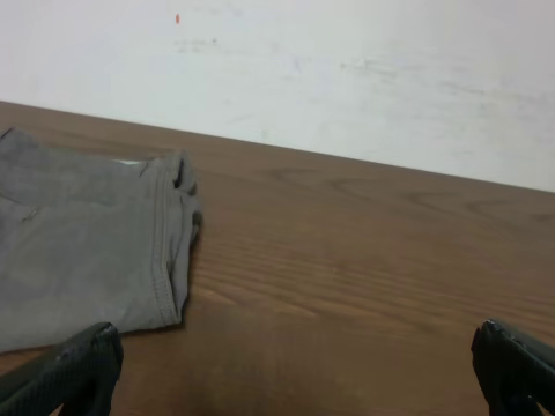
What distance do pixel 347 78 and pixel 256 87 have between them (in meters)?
0.138

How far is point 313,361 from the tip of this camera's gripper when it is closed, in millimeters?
207

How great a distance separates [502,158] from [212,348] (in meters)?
0.539

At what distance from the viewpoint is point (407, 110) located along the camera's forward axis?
0.561 meters

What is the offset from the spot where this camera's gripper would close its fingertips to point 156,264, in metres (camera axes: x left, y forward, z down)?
(0.094, 0.188, 0.008)

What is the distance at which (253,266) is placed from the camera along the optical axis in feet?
1.203

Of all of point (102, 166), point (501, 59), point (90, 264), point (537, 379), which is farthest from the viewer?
point (501, 59)

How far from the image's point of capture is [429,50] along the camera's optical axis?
1.683 ft

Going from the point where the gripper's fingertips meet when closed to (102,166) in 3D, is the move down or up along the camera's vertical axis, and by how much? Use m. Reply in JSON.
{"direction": "up", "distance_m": 0.080}

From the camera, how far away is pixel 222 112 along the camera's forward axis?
0.600 m

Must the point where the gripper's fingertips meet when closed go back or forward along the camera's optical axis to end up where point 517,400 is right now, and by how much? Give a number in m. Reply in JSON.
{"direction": "back", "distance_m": 0.020}

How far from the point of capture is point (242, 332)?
0.298 metres

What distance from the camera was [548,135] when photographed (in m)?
0.552

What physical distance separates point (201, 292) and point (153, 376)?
0.083 m

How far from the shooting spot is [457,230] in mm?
466

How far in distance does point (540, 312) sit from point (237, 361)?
30.1 centimetres

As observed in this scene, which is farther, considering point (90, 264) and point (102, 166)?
point (102, 166)

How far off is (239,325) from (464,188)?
1.432 ft

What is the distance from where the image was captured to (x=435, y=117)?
22.07 inches

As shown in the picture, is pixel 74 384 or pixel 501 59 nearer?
pixel 74 384

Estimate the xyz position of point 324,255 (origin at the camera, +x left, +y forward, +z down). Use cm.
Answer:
(-4.9, 39.1, 5.0)

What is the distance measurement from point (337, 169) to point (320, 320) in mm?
305

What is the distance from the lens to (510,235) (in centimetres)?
47.4

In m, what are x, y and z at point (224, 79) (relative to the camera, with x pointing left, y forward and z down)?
(0.079, 0.571, -0.194)

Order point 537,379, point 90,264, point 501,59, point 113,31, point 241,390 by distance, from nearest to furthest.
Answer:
point 537,379
point 241,390
point 90,264
point 501,59
point 113,31

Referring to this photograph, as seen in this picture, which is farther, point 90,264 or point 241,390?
point 90,264

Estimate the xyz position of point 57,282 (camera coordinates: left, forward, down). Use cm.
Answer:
(15.6, 27.4, 5.3)
